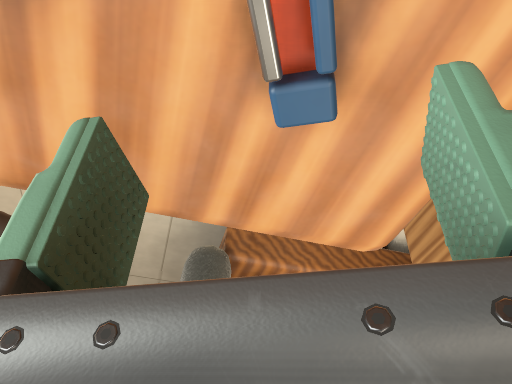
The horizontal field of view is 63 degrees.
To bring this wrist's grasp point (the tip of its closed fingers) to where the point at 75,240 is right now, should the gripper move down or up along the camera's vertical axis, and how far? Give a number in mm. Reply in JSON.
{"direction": "down", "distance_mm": 28}

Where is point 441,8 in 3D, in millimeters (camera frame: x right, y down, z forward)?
(89, -88, 198)

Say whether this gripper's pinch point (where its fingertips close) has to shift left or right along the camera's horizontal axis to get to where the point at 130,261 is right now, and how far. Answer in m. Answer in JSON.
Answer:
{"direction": "left", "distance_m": 0.044}

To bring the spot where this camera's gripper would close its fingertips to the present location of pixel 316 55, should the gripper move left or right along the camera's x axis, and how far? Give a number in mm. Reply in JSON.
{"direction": "right", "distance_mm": 24}

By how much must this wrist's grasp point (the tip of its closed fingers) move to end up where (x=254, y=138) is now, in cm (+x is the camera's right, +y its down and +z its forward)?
(-0.5, -1.8, 13.3)

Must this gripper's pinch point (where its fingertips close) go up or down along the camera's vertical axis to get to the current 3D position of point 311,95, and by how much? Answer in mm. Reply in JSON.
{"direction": "up", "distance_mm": 32}

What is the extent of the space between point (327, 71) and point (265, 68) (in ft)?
0.096

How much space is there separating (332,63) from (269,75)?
0.098 feet

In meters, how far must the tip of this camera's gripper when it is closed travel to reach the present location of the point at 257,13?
0.075

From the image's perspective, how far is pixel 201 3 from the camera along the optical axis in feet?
0.654

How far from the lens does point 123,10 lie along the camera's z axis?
0.666 feet

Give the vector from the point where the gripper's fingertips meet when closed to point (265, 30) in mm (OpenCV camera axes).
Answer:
(0, -55, 51)

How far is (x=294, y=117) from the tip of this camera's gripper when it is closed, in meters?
0.094

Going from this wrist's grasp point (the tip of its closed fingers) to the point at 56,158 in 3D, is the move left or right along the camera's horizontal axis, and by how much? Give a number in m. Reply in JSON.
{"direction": "left", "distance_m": 0.059}

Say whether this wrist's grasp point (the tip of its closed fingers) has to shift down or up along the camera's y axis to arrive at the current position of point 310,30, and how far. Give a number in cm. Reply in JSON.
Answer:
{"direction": "up", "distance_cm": 6.1}

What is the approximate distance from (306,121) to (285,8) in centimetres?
5.8

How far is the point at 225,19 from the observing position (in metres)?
0.205

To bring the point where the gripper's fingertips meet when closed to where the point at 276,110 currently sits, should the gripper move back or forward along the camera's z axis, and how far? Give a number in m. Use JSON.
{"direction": "forward", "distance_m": 0.087}

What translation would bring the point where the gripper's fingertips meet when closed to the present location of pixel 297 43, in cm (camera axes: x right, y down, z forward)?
(1.6, -5.7, 7.3)

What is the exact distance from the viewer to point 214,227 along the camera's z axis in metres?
1.650
